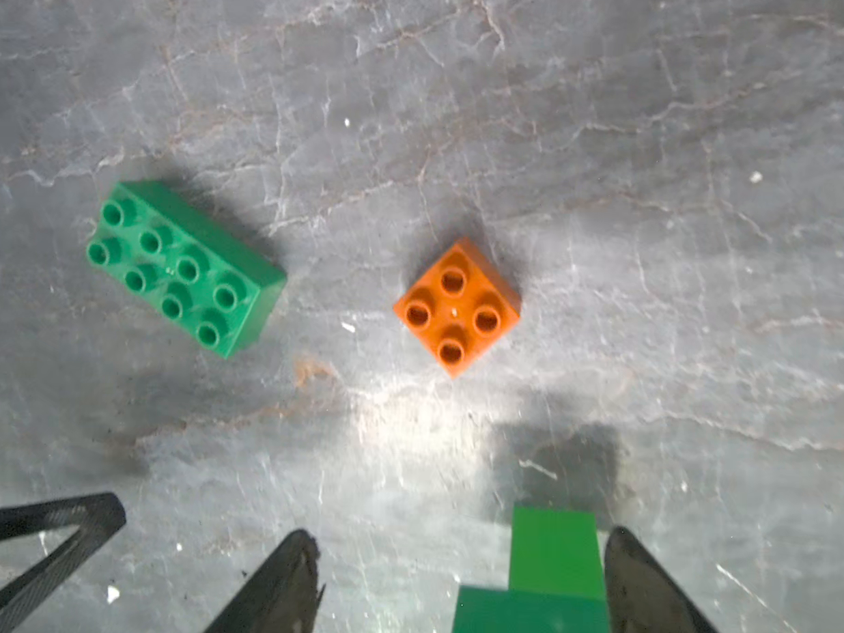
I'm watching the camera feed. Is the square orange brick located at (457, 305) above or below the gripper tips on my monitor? In the image, the square orange brick located at (457, 305) is above the gripper tips.
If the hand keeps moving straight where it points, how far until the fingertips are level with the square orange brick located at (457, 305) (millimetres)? 71 mm ahead.
